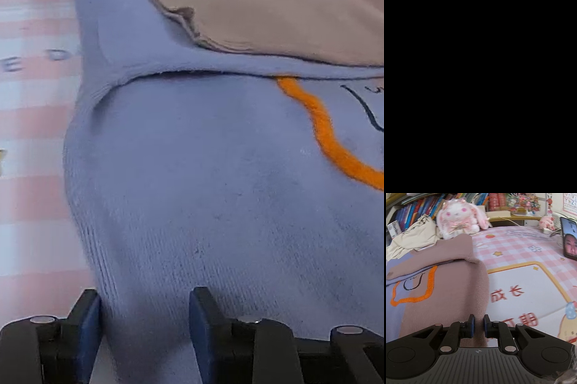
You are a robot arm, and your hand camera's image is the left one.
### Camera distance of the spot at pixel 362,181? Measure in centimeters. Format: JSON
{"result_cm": 22.3}

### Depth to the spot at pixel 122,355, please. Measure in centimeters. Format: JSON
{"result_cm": 14.2}

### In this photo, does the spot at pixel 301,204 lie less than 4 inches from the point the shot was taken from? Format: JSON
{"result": false}

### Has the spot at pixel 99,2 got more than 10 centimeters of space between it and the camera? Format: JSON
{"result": true}

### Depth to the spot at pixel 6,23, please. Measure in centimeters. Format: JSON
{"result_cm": 29.6}

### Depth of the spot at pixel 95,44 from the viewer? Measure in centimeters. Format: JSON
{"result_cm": 25.1}

